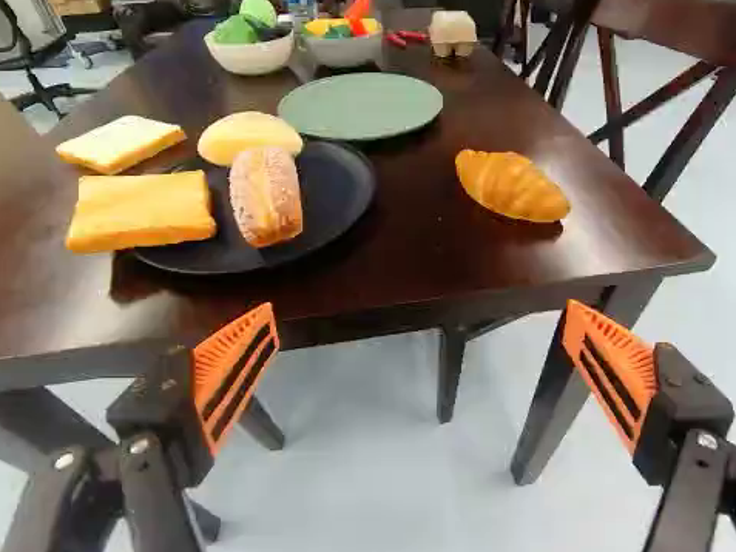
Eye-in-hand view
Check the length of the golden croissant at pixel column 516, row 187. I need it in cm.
~11.2 cm
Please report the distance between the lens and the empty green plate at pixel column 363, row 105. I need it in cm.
~56.6 cm
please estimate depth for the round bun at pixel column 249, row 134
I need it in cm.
~40.1 cm
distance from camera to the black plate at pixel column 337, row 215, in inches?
~14.3 in
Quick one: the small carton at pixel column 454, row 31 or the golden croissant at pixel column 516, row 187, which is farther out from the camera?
the small carton
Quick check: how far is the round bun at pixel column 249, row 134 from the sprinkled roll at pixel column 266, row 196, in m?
~0.124 m
